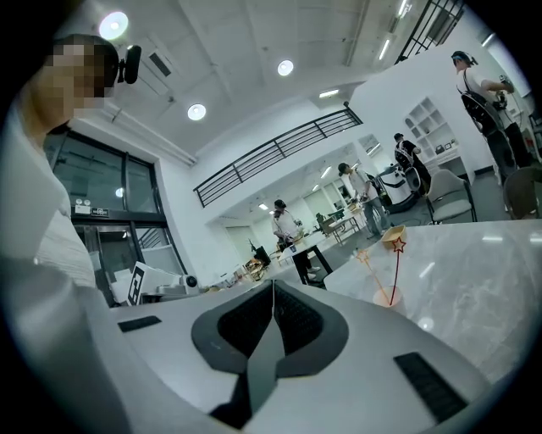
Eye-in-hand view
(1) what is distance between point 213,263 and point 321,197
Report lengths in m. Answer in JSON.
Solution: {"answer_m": 4.12}
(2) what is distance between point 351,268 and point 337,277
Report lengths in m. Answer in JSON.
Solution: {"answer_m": 0.10}
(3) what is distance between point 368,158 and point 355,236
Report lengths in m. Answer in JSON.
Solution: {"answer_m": 2.35}
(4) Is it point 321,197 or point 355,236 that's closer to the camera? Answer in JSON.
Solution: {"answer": "point 355,236"}
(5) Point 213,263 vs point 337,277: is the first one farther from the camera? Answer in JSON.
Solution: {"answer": true}
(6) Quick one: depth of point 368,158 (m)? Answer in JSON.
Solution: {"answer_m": 3.11}
